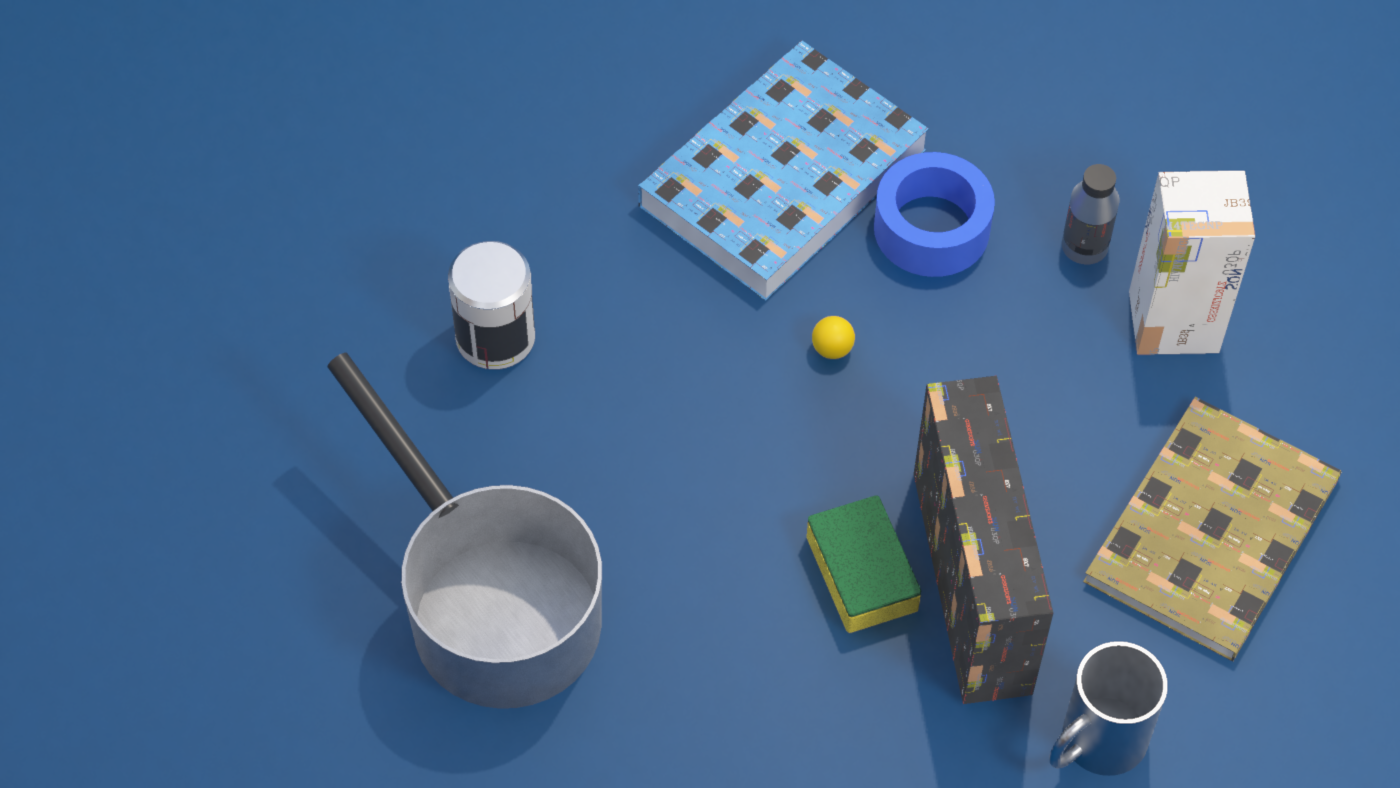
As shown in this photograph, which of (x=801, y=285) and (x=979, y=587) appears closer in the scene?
(x=979, y=587)

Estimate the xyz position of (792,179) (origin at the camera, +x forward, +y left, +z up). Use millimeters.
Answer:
(2654, -88, 205)

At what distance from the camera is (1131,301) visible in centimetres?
261.9

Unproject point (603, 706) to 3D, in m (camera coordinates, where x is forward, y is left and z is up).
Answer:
(2.402, 0.083, -0.270)

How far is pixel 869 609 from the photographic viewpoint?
241.3 cm

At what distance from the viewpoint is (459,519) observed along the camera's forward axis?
2.427 metres

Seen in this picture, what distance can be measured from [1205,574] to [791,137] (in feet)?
1.925

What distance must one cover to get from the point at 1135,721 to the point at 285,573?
2.480ft

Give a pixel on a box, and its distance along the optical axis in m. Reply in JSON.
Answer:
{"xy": [981, 540], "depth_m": 2.312}

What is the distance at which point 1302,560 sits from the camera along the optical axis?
2.482 m

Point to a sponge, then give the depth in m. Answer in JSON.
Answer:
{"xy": [863, 563], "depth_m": 2.435}

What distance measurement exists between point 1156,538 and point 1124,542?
0.029 m

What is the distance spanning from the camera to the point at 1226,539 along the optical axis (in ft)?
8.113

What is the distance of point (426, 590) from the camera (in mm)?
2455

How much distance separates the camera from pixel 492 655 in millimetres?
2422

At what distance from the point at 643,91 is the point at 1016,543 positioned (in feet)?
2.265

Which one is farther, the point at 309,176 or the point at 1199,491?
the point at 309,176

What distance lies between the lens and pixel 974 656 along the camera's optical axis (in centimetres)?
232.6
